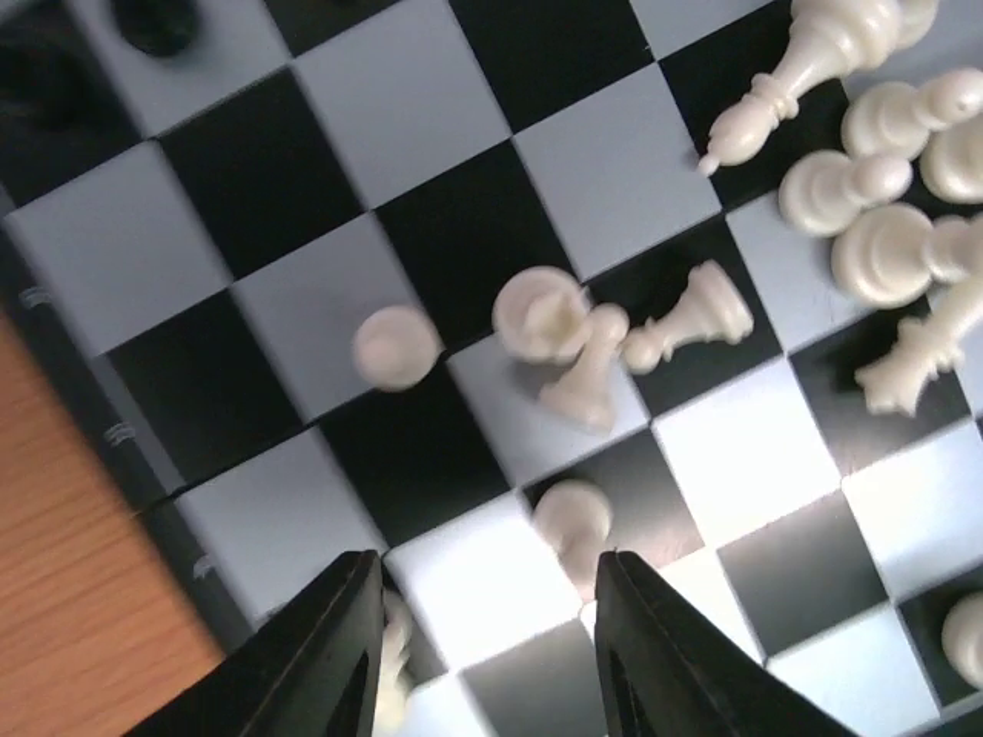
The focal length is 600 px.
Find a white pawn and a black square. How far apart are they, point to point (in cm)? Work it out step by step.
White pawn: pixel (711, 310), depth ~ 11.0 cm
Black square: pixel (268, 185), depth ~ 11.8 cm
Gap in the image plane ~ 8.8 cm
Depth gap = 11.8 - 11.0 = 0.8 cm
Total distance = sqrt(gap in the image plane**2 + depth gap**2) = sqrt(8.8**2 + 0.8**2) = 8.8 cm
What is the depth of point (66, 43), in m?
0.11
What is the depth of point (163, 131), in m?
0.12
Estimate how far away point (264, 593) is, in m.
0.13
